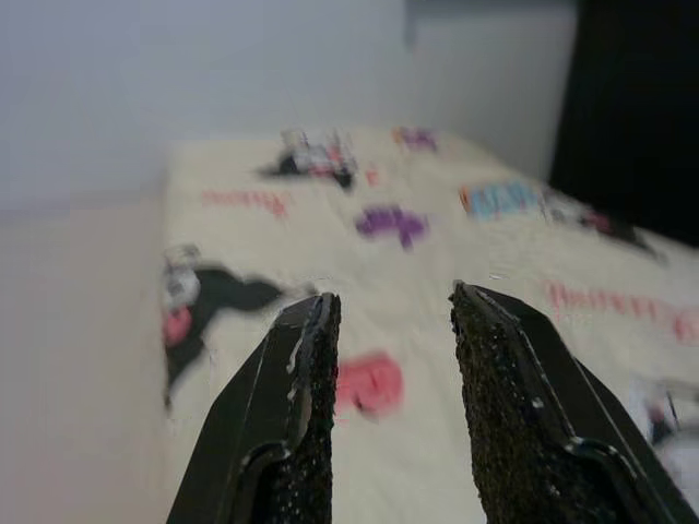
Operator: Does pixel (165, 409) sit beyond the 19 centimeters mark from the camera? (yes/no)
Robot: yes
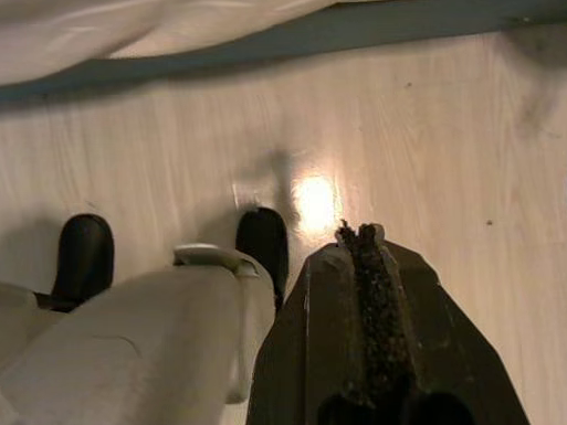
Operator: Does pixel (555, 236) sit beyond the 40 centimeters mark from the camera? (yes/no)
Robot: yes
